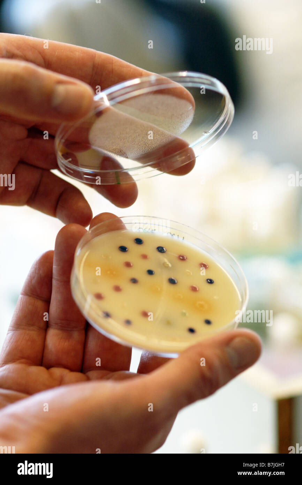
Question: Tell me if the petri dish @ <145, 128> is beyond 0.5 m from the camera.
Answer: no

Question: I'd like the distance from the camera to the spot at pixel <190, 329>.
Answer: It's about 28.4 cm away.

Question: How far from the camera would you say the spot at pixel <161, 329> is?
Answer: Depth: 28.0 cm.

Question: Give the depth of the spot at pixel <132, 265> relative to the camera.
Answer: Maybe 31.4 cm.

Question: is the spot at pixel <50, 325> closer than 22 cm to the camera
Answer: no

